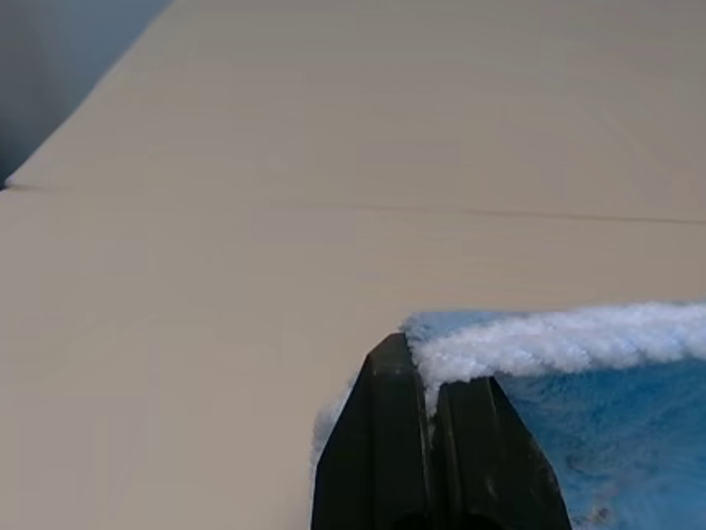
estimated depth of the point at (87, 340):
373mm
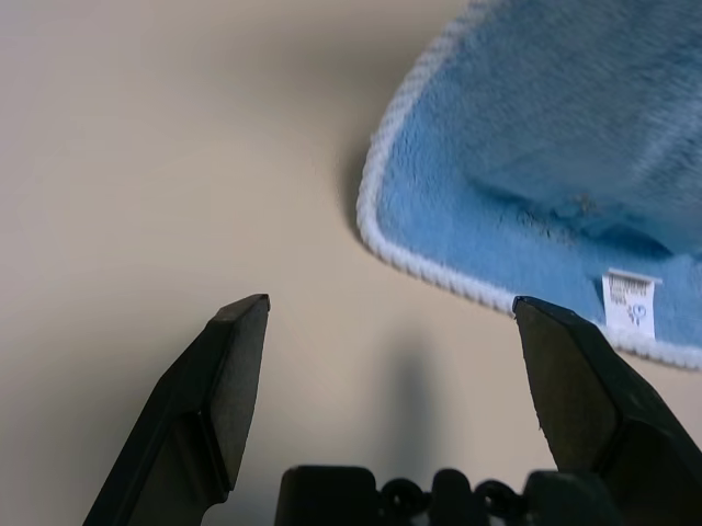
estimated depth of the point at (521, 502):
62mm
